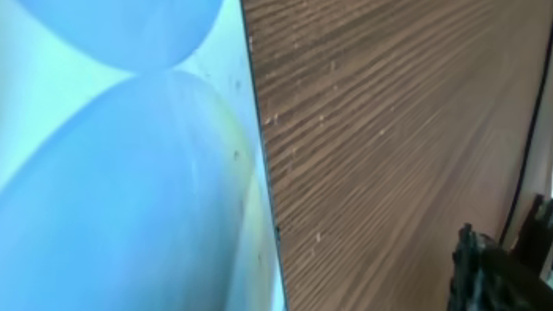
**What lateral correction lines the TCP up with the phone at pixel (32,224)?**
Left by 2.9cm

